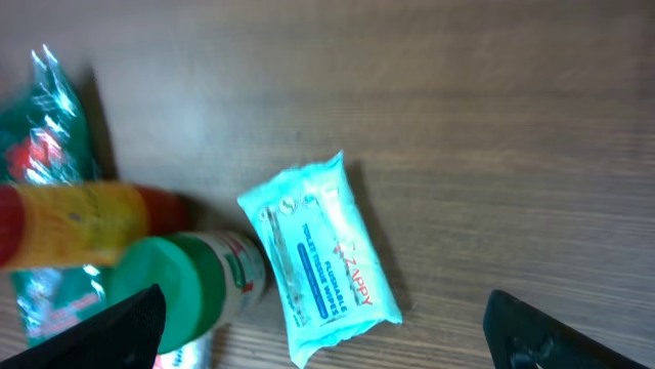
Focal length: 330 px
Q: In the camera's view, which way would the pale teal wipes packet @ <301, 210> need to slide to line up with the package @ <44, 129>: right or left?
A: left
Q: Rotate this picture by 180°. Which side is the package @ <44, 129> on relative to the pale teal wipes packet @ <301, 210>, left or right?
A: right
